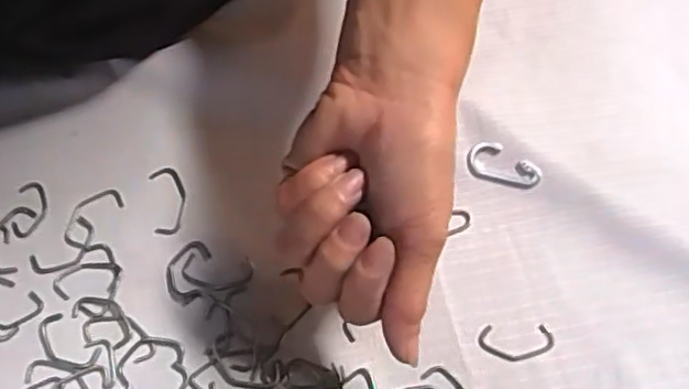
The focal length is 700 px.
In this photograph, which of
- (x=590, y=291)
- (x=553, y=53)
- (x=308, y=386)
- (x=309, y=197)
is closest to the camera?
(x=309, y=197)

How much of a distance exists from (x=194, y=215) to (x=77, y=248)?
0.06m

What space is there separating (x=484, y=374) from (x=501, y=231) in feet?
0.25

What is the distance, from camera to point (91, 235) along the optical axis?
0.36m

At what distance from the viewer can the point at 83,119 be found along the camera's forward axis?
38.3 cm

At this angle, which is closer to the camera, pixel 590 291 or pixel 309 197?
pixel 309 197

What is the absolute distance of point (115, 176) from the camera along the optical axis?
14.58 inches

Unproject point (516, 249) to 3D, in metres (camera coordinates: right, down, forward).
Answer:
(0.086, 0.029, 0.373)

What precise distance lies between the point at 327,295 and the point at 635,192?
18.5 cm

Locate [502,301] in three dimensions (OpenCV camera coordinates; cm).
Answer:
(7.7, 5.4, 35.9)

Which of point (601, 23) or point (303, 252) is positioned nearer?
point (303, 252)

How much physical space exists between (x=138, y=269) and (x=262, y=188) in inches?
3.05

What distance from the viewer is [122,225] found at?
14.17 inches

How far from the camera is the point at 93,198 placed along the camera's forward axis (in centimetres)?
36.4

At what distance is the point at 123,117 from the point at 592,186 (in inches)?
9.89

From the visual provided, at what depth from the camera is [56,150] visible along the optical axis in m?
0.37

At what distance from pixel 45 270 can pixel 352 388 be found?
0.17 meters

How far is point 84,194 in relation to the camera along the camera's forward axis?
1.198ft

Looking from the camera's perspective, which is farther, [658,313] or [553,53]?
[553,53]

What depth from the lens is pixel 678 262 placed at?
14.75 inches

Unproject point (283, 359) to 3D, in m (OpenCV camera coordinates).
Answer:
(-0.030, 0.081, 0.336)

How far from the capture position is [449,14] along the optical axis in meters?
0.30

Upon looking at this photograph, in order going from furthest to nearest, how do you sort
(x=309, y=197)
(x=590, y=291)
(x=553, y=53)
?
1. (x=553, y=53)
2. (x=590, y=291)
3. (x=309, y=197)
